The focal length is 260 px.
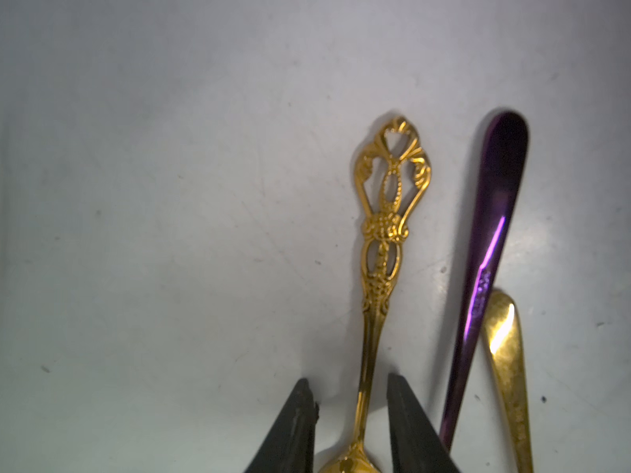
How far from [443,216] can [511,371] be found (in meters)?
0.055

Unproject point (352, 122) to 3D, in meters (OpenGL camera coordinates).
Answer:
(0.010, 0.028, -0.068)

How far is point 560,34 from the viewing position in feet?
0.184

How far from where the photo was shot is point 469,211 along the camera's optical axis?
7.1 cm

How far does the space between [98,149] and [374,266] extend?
82mm

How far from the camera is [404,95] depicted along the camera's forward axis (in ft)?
0.213

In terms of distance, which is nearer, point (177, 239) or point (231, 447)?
point (177, 239)

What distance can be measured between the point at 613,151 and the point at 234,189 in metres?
0.102

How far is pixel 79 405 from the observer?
11.0 cm

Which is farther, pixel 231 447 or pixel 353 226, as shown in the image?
pixel 231 447

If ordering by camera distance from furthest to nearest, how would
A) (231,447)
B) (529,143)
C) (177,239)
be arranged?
(231,447) > (177,239) > (529,143)

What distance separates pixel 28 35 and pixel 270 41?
5.8cm

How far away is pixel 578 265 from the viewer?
7.1 centimetres

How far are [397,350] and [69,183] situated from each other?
109mm

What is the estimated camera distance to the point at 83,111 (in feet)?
0.251

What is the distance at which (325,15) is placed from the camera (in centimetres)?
6.2

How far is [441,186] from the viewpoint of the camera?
0.070 m

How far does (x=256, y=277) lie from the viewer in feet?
0.280

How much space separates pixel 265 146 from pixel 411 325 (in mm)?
68

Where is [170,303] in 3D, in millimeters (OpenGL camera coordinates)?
(-46, -20, -92)

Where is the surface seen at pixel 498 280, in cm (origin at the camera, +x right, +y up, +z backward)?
(5.6, -1.2, -7.6)

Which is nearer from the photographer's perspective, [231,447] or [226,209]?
[226,209]

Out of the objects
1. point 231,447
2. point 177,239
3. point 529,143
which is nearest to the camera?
point 529,143
